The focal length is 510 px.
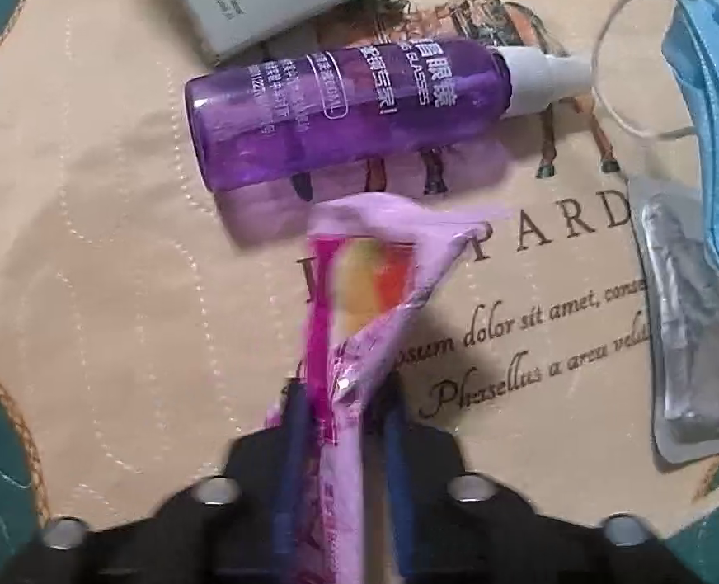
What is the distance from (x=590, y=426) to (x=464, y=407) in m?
0.041

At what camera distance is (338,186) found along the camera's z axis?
146mm

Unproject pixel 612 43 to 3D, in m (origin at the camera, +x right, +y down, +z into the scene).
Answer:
(0.104, -0.099, 0.170)

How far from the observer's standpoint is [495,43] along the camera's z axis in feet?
0.530

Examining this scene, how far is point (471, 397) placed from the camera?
136mm

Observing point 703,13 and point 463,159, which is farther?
point 463,159

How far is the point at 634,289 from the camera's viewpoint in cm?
14.8

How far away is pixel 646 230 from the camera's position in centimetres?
15.1

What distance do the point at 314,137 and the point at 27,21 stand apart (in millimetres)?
136

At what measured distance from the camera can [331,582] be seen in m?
0.094

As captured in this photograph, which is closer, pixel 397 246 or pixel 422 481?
pixel 422 481

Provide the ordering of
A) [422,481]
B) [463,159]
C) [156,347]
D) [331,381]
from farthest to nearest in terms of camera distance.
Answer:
[463,159] > [156,347] > [331,381] > [422,481]

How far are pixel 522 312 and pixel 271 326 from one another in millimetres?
72

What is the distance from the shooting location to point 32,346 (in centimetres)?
12.4

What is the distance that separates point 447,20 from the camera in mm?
163

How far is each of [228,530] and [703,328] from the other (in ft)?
0.495

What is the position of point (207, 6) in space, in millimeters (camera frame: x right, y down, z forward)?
(-45, -84, 128)

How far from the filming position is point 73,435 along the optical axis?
0.399ft

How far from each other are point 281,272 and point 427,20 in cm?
10.6

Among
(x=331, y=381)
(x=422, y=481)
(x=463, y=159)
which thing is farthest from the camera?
(x=463, y=159)

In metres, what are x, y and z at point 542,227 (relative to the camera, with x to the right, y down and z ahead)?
(0.057, -0.020, 0.150)

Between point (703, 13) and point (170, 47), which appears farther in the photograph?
point (170, 47)

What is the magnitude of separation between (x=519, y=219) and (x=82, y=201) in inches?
5.25
